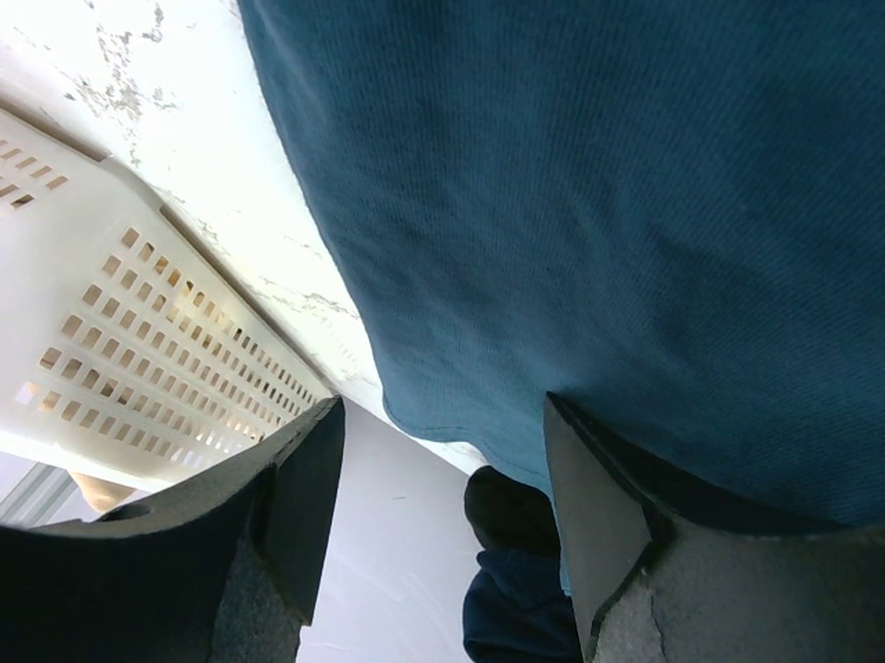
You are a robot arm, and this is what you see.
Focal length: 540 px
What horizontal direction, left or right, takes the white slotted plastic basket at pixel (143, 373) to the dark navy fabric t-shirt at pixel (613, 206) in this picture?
right

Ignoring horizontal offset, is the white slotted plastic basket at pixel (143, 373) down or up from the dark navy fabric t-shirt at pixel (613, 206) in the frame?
down

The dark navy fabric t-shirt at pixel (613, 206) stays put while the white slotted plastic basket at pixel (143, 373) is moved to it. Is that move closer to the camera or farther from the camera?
closer

